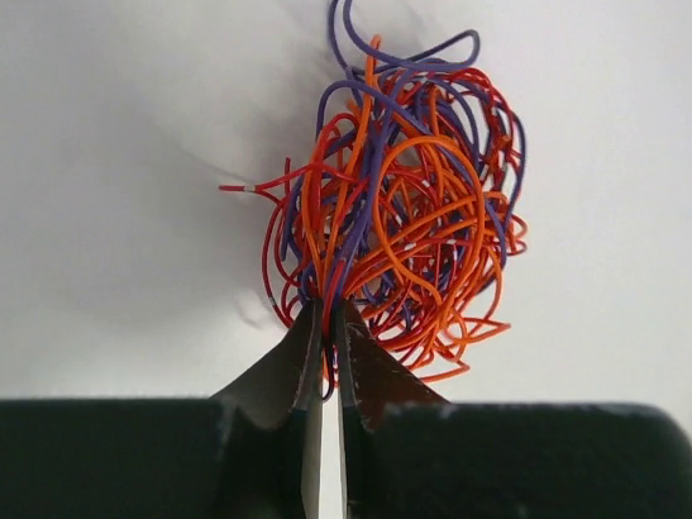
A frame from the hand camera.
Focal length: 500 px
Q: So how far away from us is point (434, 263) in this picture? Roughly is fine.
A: Around 15 centimeters
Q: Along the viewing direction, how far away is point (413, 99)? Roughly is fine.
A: Around 15 centimeters
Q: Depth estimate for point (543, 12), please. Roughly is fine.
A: Around 19 centimeters
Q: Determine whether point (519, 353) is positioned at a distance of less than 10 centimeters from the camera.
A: No
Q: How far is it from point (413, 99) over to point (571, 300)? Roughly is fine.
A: Around 15 centimeters
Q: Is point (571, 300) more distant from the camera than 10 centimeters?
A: Yes
